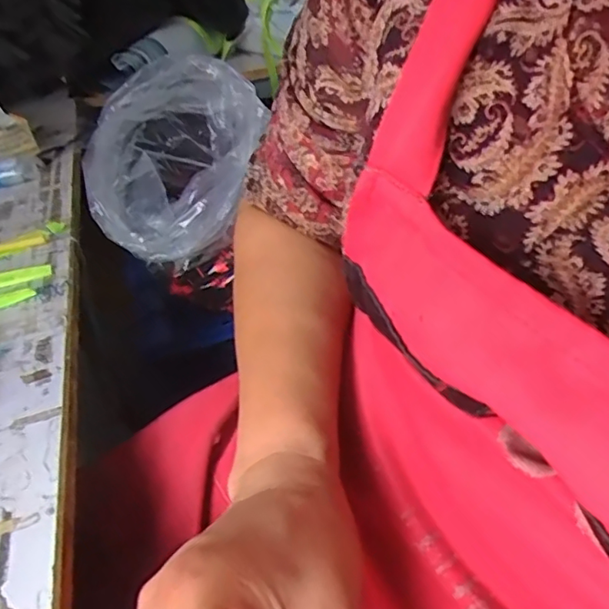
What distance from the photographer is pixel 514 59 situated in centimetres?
18.9

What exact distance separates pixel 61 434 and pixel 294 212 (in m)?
0.245

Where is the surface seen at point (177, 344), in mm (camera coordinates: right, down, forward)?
(-173, 54, 786)

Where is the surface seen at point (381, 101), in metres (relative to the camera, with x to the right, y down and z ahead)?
(0.029, -0.075, 0.215)

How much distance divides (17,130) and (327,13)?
31.98 inches

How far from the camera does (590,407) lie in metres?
0.155

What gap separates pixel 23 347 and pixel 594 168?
490 millimetres

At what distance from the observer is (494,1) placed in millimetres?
184

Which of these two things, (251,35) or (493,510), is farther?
(251,35)

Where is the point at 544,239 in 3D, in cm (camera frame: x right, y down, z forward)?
(7.9, -2.1, 19.1)

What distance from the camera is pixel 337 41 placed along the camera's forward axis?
0.256 m

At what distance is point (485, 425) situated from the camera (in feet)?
0.730

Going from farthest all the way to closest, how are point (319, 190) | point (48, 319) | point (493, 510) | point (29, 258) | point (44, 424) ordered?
point (29, 258) > point (48, 319) > point (44, 424) > point (319, 190) > point (493, 510)

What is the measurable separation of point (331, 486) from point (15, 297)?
46.6 cm

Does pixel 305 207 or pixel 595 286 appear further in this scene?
pixel 305 207

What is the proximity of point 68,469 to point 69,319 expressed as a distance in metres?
0.183

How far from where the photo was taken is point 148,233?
71.2 cm

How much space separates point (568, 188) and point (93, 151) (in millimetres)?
676

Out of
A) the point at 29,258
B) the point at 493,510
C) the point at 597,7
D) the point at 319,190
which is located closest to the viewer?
the point at 597,7

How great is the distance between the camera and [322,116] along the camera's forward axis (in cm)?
28.3

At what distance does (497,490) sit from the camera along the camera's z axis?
22.9cm

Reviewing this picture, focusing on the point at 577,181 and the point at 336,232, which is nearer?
the point at 577,181

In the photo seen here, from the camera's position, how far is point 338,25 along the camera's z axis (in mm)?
252
